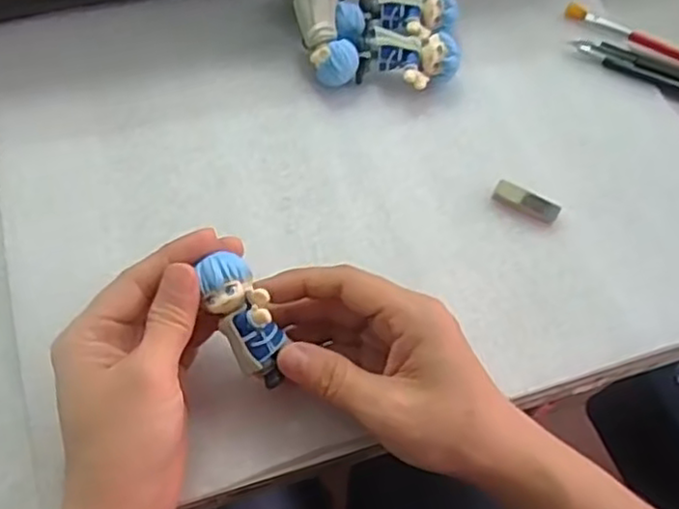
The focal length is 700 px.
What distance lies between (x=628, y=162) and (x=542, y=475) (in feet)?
0.735

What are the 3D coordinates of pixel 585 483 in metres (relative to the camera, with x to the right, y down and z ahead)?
(0.102, 0.096, 0.296)

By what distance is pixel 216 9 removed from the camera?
0.460 metres

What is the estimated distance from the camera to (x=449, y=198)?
16.09 inches

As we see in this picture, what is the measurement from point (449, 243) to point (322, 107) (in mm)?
117

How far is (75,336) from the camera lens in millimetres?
277

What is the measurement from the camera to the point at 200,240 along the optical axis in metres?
0.299

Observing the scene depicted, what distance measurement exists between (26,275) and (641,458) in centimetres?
47.7

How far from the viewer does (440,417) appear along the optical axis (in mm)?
281

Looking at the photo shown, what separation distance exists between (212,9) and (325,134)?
0.123 m

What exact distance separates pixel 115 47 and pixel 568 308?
309 millimetres

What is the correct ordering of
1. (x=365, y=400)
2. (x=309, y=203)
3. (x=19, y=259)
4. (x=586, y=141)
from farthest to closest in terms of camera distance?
(x=586, y=141)
(x=309, y=203)
(x=19, y=259)
(x=365, y=400)

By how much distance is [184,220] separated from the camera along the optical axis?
14.76 inches

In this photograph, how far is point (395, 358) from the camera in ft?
0.976

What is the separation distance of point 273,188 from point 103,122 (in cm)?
10.9

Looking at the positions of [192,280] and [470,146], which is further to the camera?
[470,146]

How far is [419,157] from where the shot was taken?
0.421 meters

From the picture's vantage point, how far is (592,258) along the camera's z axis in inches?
15.58

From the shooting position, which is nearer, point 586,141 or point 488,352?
point 488,352

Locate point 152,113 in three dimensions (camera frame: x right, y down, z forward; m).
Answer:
(-0.112, -0.083, 0.411)

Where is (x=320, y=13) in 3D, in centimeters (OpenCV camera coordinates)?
(-1.3, -14.3, 42.3)

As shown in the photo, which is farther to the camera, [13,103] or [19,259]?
[13,103]

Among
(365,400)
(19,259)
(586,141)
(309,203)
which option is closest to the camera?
(365,400)
